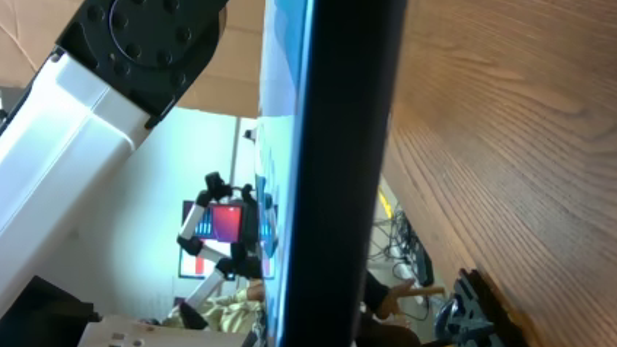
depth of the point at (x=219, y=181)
2.33 m

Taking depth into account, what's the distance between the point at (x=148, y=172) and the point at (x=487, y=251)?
3.25 m

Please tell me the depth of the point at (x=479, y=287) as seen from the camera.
0.47 m

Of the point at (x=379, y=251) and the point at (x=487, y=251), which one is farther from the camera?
The point at (x=379, y=251)

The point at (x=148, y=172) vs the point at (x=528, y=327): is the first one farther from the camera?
Yes

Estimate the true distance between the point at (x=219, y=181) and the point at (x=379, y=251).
1.16 m

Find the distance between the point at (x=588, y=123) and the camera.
0.37 m

